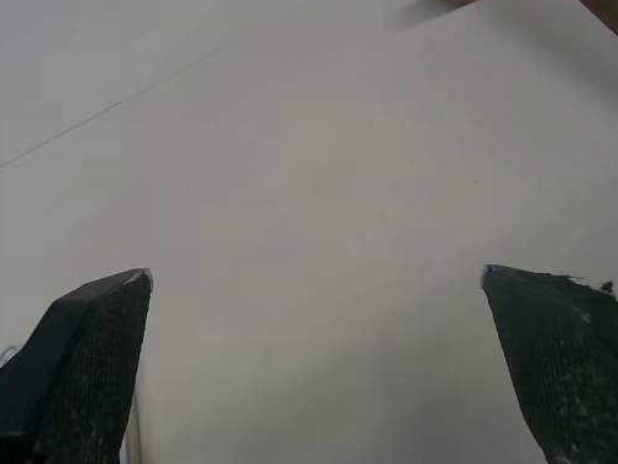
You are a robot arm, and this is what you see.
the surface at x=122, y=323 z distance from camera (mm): 82
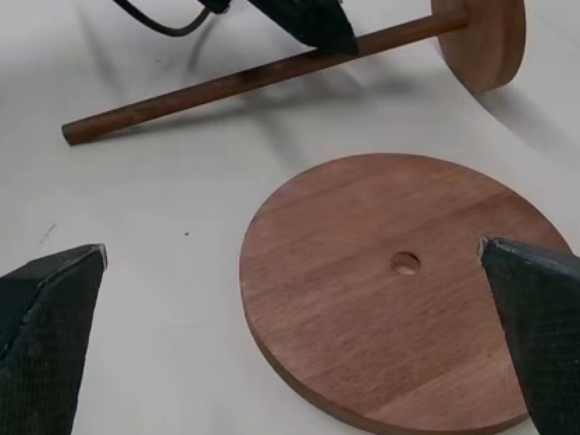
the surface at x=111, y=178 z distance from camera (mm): 287
